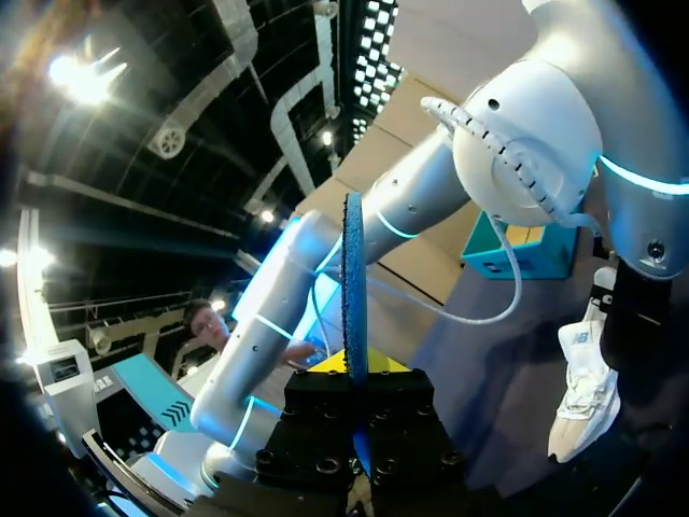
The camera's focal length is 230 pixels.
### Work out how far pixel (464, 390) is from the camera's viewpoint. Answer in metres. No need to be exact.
0.5 m.

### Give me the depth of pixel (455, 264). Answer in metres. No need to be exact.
2.3 m.

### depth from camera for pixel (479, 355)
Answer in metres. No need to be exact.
0.5 m.

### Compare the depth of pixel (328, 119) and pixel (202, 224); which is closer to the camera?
Pixel (202, 224).

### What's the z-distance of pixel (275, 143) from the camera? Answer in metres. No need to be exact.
4.7 m.

